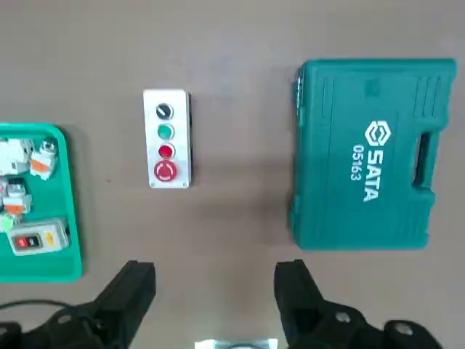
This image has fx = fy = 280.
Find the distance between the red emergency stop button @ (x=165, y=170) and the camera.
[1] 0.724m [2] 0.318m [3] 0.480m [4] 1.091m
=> [3]
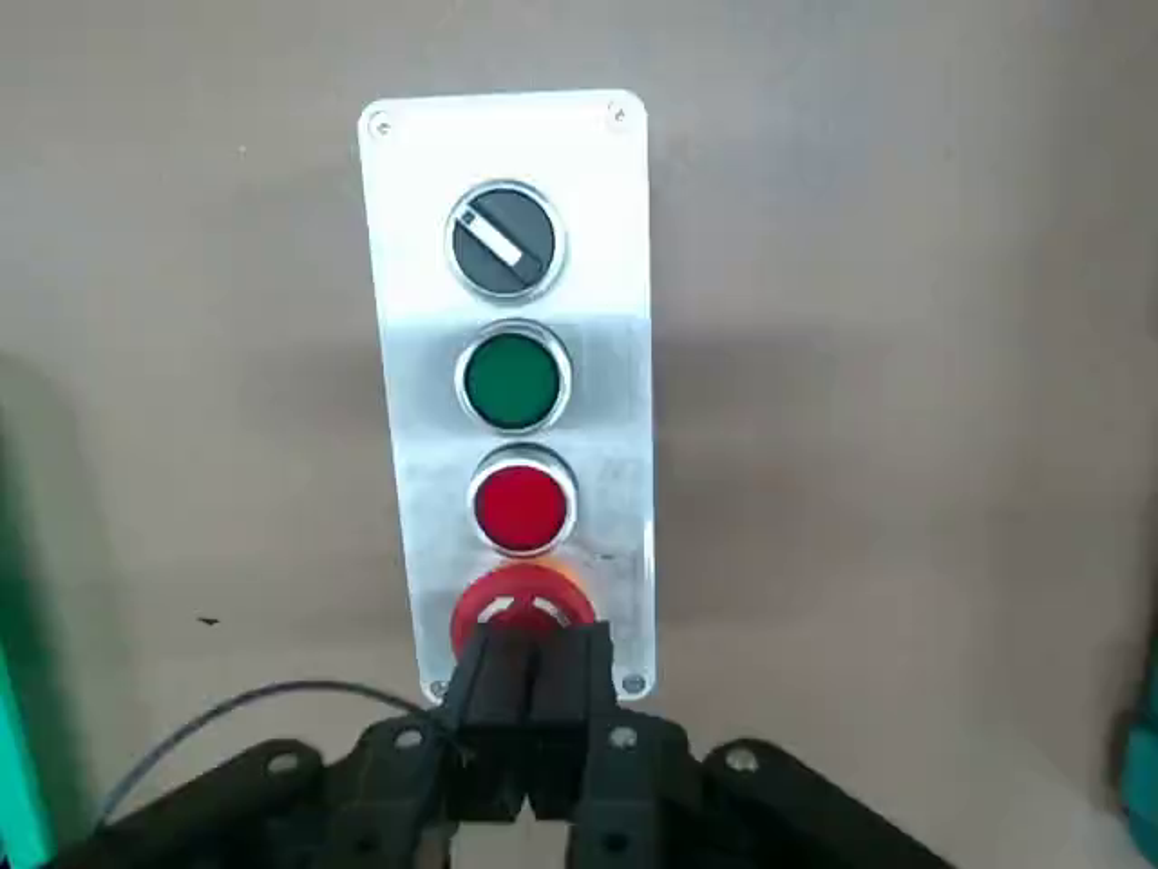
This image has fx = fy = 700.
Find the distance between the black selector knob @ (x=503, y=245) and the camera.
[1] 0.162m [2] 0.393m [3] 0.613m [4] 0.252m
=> [1]
